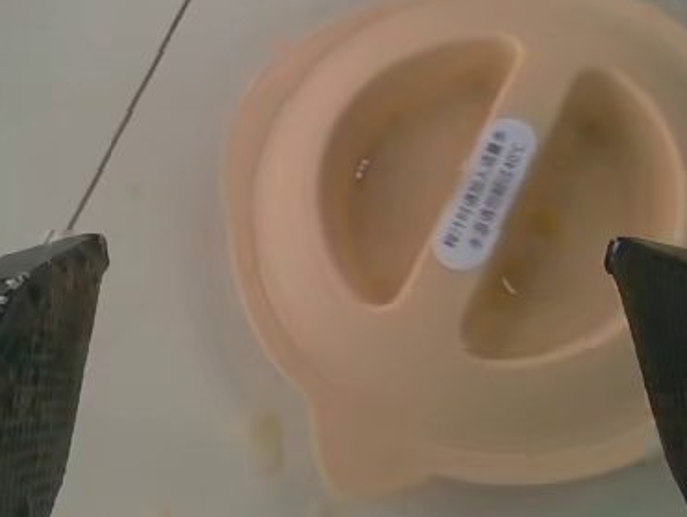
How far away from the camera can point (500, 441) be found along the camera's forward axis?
15.7 cm

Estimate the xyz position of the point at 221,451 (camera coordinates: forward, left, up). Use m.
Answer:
(0.186, 0.031, -0.048)

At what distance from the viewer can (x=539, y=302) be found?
0.17m

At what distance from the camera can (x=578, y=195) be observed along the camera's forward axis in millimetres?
184

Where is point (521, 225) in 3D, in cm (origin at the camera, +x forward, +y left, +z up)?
(17.7, -4.2, 0.8)

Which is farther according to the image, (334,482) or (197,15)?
(197,15)

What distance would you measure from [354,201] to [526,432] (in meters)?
0.07

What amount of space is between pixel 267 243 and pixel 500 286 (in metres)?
0.06

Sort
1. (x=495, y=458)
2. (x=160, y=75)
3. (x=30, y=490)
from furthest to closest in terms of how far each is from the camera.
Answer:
(x=160, y=75) > (x=495, y=458) > (x=30, y=490)

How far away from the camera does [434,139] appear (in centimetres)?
18.8

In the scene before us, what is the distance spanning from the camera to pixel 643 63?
0.17 m

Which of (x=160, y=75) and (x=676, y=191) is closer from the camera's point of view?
(x=676, y=191)

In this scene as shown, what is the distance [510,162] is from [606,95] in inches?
1.27

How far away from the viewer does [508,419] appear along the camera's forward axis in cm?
15.8

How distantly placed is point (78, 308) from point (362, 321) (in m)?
0.09

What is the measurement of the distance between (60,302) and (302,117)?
4.44 inches

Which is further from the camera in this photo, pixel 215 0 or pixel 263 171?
pixel 215 0

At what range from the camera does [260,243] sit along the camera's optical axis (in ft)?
0.58

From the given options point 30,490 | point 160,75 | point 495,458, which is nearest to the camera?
point 30,490

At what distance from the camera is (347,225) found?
180mm

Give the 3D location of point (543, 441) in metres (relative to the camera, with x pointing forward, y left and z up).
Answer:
(0.156, -0.040, -0.037)

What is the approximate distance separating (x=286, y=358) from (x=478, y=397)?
43 millimetres

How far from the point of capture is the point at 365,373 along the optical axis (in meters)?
0.17
